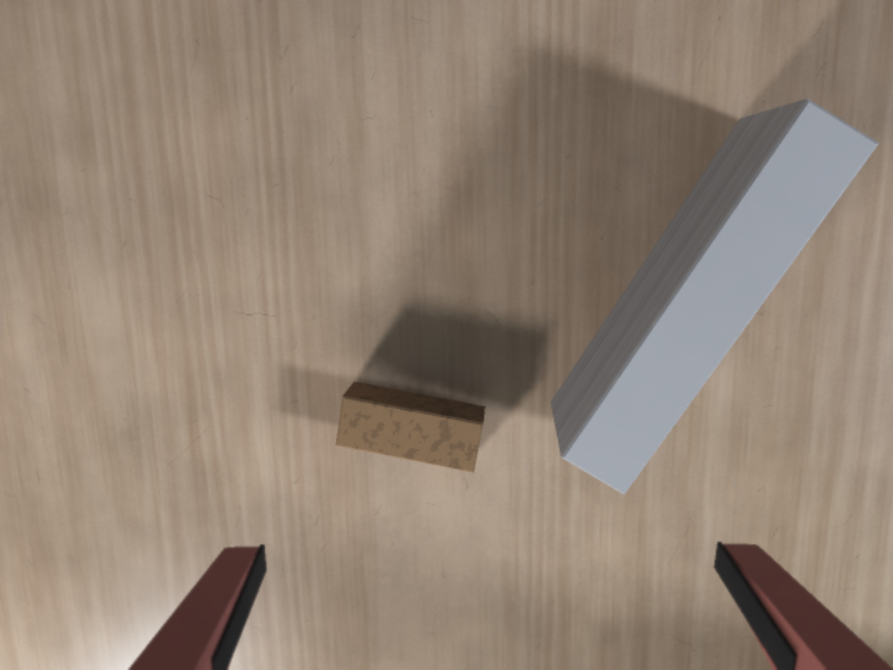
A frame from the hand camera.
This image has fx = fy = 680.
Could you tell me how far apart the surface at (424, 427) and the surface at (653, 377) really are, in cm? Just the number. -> 9
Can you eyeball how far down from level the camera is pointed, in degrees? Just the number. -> 77
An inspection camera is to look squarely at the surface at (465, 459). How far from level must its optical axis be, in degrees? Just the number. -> 90
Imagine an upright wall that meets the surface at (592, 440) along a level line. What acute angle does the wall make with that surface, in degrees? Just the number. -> 90
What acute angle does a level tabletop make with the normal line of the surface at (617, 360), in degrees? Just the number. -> 0
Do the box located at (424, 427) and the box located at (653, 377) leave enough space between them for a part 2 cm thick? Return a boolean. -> True
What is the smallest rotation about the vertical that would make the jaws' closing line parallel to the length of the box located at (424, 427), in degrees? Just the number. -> 10
